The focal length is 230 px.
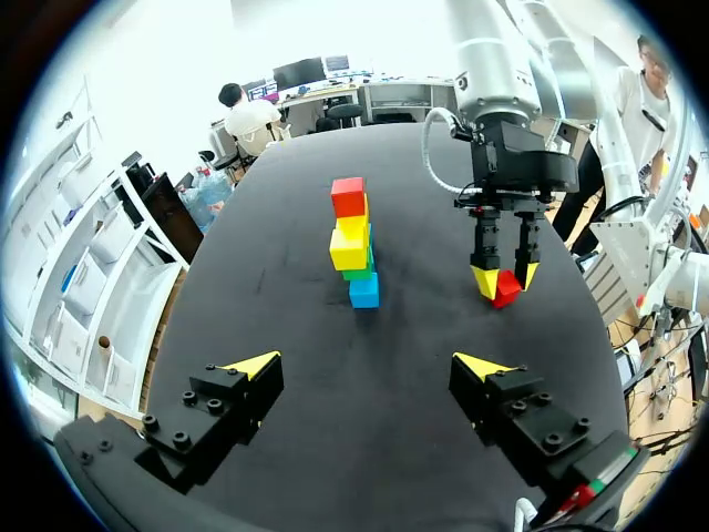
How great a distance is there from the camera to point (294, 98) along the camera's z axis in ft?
6.164

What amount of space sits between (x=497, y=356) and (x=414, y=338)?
0.097m

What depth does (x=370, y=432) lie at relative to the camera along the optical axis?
0.595 ft

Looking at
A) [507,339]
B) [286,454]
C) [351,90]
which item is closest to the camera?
[286,454]

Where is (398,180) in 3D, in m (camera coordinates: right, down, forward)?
(0.066, -0.182, 0.440)

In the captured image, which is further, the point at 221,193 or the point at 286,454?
the point at 221,193

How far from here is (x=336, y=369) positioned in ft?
0.743

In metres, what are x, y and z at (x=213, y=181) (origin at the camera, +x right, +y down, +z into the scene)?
(-1.315, -0.775, 1.596)

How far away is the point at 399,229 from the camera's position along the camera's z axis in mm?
346

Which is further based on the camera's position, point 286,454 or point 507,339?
point 507,339

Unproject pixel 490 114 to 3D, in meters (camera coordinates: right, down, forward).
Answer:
(0.120, -0.150, 0.163)

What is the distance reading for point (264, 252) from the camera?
0.351m

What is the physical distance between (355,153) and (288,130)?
1894 millimetres

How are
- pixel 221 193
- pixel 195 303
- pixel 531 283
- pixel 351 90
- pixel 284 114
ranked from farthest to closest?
pixel 284 114 → pixel 351 90 → pixel 221 193 → pixel 195 303 → pixel 531 283

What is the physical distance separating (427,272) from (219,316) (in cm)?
29.2

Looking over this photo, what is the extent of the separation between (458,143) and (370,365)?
2.008 ft

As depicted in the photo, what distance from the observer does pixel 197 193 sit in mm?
1557

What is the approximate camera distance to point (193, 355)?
0.797ft

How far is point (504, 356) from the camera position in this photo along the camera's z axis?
0.685 feet

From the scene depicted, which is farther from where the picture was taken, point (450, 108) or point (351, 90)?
point (450, 108)

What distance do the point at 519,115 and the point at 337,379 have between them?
32.2 cm

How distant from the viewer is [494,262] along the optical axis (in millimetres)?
203

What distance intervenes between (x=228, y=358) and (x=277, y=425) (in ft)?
0.348
